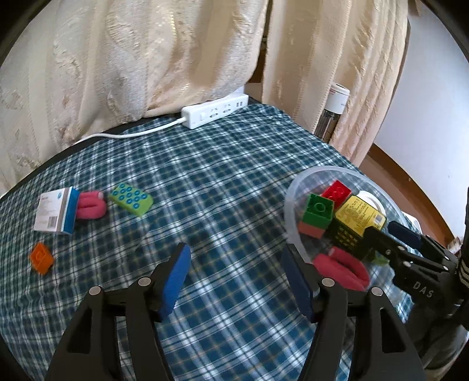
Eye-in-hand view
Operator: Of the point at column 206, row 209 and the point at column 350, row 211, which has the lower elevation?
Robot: The point at column 206, row 209.
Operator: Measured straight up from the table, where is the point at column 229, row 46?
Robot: 173 millimeters.
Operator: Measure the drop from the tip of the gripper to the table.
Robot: 60 millimeters.
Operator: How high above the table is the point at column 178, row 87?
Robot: 72 millimeters.
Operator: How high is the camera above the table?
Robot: 182 millimeters.
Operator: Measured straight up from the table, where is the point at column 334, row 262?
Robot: 17 millimeters.
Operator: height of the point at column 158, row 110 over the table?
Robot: 30 millimeters.
